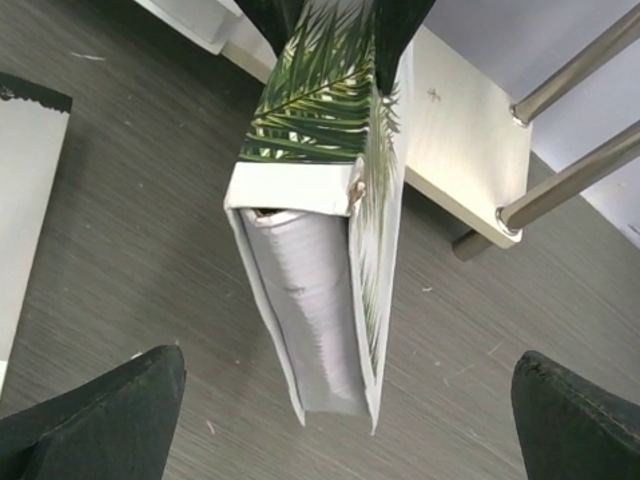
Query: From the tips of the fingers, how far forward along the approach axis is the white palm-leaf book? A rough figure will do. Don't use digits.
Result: Four centimetres
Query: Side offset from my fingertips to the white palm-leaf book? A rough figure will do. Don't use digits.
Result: Left one centimetre
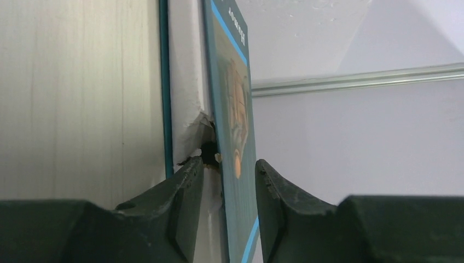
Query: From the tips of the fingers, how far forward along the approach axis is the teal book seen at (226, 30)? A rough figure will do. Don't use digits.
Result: Eleven centimetres
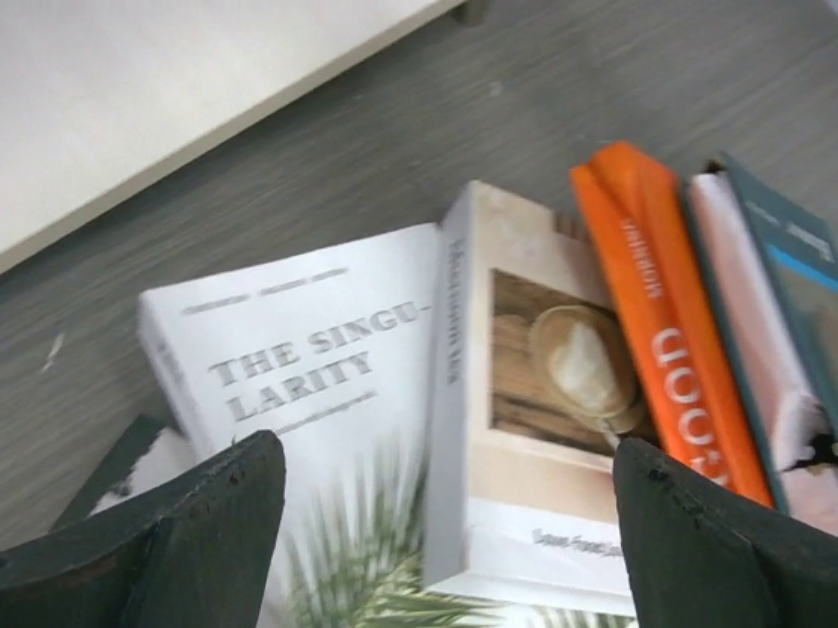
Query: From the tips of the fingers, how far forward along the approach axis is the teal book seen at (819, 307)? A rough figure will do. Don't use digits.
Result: Eighteen centimetres
